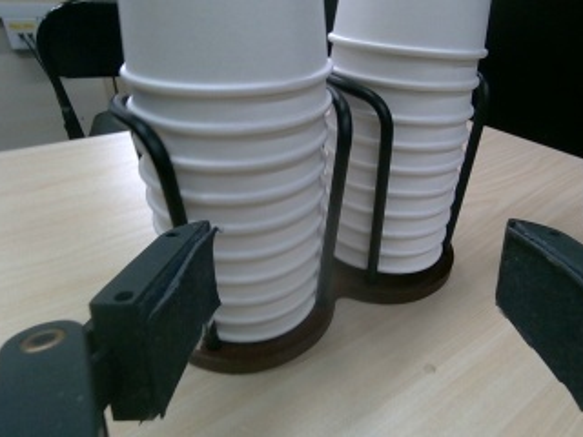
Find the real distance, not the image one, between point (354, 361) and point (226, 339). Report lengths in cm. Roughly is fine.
7
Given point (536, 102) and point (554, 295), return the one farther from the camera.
point (536, 102)
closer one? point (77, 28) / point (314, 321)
point (314, 321)
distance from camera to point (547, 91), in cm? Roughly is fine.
87
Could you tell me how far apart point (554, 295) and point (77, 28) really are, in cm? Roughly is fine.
102
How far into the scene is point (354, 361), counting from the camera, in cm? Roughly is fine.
21
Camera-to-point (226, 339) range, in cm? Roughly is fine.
21
